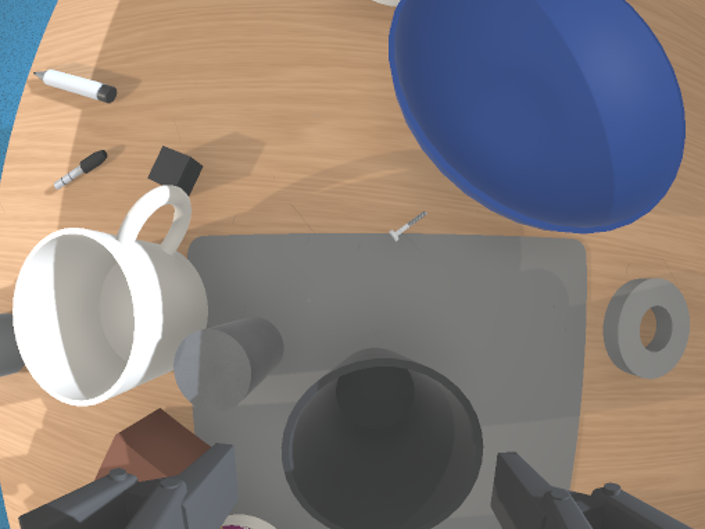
At what distance from the camera does the plug at [82, 168] appear? Answer in a sentence. -> The depth of the plug at [82, 168] is 25 cm.
How far away does the block at [175, 170] sit from the point where this was shot? Answer in a sentence. -> In camera coordinates, the block at [175, 170] has a depth of 24 cm.
distance from camera to the cylinder at [226, 363]? Answer in a sentence. -> From where the picture was taken, the cylinder at [226, 363] is about 17 cm away.
please estimate depth for the bolt at [405, 227]
Answer in a sentence. -> The bolt at [405, 227] sits 25 cm from the camera.
What's the length of the vector from the plug at [82, 168] to the block at [175, 170]? Reply in plain English. -> Straight-line distance, the plug at [82, 168] to the block at [175, 170]: 9 cm.
Next: the cup at [382, 447] or the bowl at [537, 90], which is closer to the camera? Answer in a sentence. -> Between the bowl at [537, 90] and the cup at [382, 447], the nearer to the camera turns out to be the cup.
